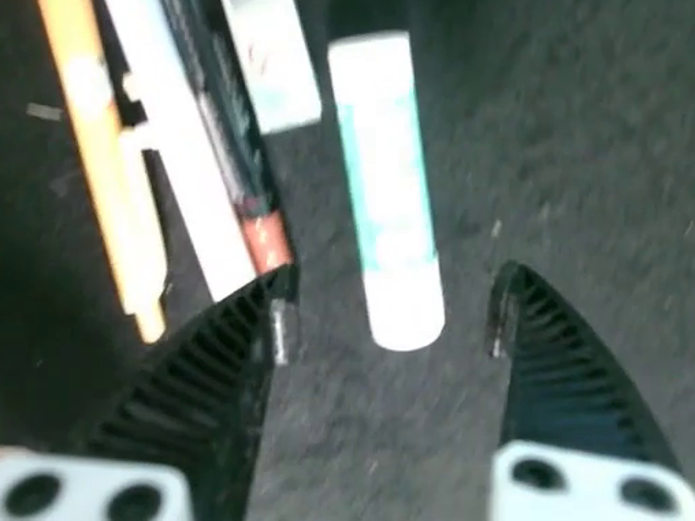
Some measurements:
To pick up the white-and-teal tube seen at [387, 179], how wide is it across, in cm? It's about 2.1 cm across.
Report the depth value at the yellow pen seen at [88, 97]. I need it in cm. Approximately 15.9 cm.
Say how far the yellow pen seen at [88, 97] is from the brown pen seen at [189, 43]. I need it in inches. Best guess: 1.2 in.
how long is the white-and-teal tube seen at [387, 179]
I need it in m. Roughly 0.093 m.
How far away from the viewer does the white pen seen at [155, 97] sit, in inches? Close to 6.3 in.
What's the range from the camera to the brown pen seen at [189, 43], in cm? 15.7 cm or so.
